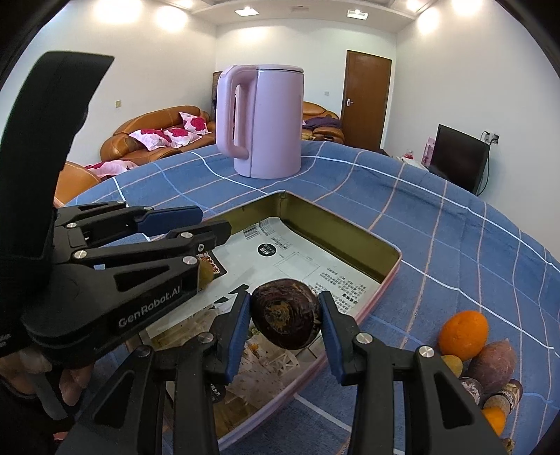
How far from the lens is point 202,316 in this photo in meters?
0.156

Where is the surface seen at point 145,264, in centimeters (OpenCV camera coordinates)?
(-5.7, 1.0, 7.7)

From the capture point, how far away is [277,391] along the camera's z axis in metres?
0.114

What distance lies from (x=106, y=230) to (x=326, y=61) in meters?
4.399

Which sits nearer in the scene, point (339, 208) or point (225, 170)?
point (339, 208)

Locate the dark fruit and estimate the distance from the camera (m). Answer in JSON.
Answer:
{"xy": [284, 322], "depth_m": 0.101}

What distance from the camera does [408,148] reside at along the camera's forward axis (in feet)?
8.096

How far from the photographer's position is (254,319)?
111 millimetres

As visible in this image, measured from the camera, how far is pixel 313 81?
124.28 inches

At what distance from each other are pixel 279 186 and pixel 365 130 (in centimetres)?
414.8

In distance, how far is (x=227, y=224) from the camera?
0.493 feet

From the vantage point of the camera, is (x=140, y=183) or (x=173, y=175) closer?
(x=140, y=183)

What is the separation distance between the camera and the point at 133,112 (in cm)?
190.6

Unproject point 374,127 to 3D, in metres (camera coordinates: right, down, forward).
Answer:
(1.792, -2.206, 3.493)

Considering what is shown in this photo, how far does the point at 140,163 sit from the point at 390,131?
154.61 inches

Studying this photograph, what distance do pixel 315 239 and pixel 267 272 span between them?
6.9 centimetres

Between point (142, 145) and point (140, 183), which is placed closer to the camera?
point (140, 183)

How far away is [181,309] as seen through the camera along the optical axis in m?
0.158
